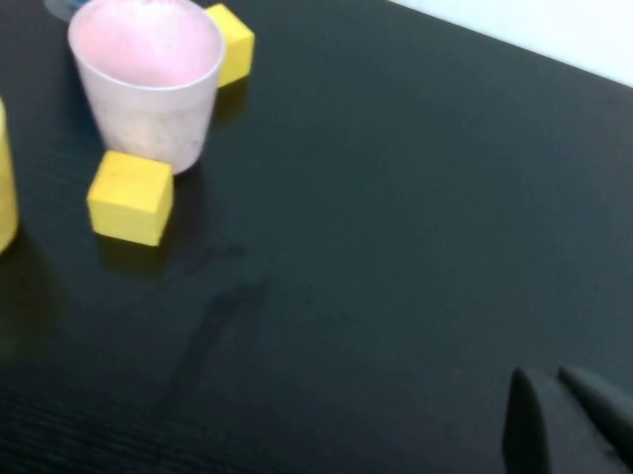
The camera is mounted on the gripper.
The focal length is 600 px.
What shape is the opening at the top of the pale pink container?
The opening is round.
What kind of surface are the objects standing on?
A dark, slightly shiny flat surface
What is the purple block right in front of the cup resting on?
The block in front of the cup is yellow, not purple, and it rests on a dark surface.
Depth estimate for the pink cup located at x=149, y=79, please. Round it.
41 cm
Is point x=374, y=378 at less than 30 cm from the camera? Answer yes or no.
no
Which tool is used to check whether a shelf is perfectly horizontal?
A spirit level is used to check whether a shelf is horizontal.
